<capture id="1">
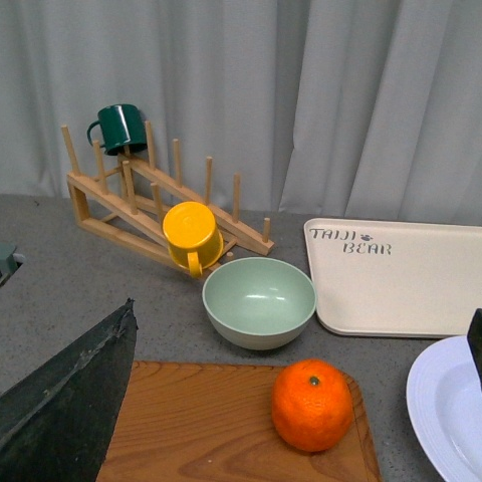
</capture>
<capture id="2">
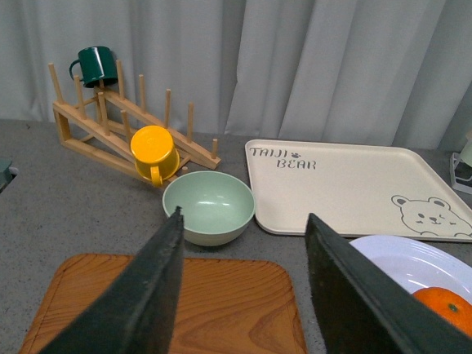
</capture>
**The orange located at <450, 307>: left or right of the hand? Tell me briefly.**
Hmm, right.

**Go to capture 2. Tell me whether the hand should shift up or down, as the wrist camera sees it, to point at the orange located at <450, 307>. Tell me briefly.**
Needs to go down.

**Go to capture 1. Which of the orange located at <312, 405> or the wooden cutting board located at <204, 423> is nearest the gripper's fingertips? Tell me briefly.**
The orange.

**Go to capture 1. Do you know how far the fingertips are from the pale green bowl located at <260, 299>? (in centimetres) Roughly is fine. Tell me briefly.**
Looks like 43 centimeters.

